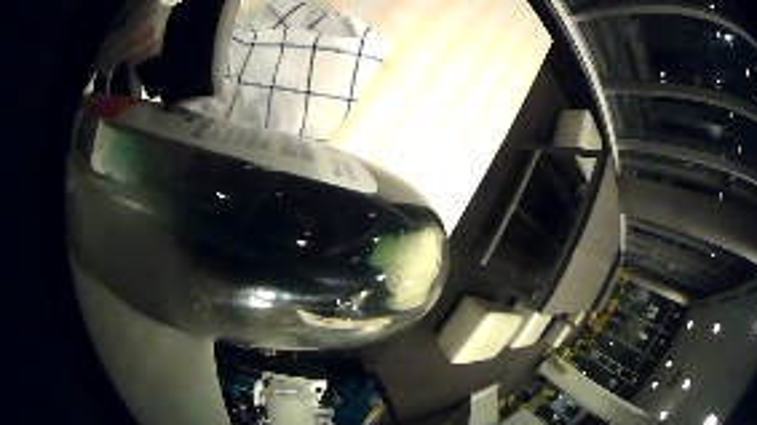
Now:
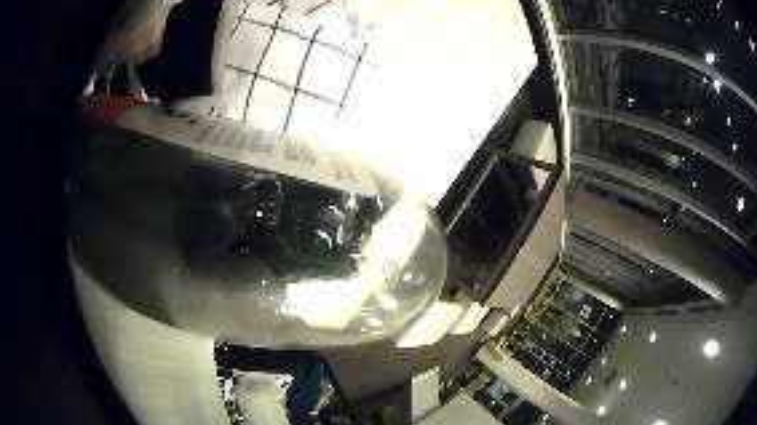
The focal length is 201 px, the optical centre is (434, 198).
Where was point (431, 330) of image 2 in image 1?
[489, 344]
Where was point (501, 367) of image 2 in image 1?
[565, 380]
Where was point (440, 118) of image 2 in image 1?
[457, 108]
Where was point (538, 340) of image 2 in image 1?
[604, 348]
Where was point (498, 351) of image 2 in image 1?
[562, 363]
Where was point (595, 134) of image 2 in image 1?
[637, 117]
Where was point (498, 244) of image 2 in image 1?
[553, 247]
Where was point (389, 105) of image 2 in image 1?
[401, 101]
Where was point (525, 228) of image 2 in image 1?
[578, 225]
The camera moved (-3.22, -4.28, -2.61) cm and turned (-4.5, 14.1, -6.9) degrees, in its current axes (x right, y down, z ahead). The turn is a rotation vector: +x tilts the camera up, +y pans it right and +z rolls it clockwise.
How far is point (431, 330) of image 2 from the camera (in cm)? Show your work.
Same point in image 1: (489, 344)
Lens distortion: too large to triangulate
Depth by eye ≈ 153.5 cm
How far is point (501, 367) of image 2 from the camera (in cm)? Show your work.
Same point in image 1: (565, 380)
Lens distortion: too large to triangulate
Depth by eye ≈ 351.0 cm
